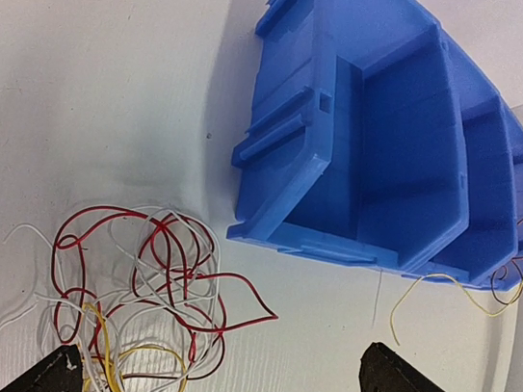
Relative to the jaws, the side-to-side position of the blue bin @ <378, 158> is 15.1 cm right.
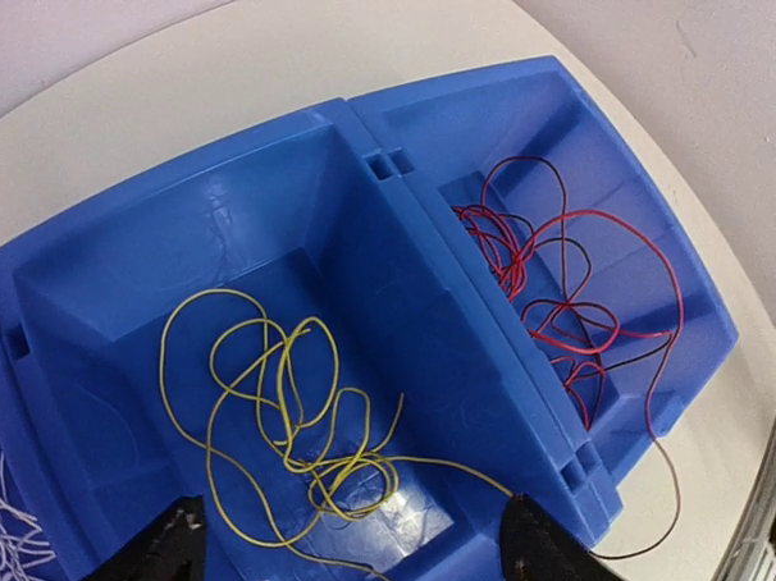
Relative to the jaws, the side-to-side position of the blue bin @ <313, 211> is 2.1 cm left.
